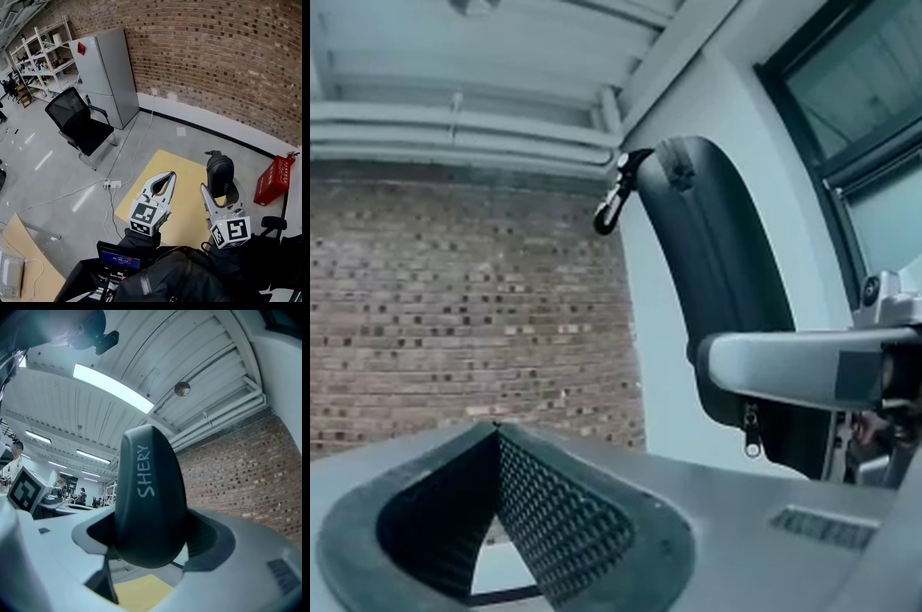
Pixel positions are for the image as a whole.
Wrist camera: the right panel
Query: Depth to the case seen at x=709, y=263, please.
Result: 15.7 centimetres
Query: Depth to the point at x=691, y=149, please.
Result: 15.2 centimetres
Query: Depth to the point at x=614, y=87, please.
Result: 172.5 centimetres
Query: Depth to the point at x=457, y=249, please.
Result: 148.3 centimetres
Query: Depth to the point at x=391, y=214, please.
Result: 129.9 centimetres
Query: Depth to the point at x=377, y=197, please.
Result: 126.4 centimetres
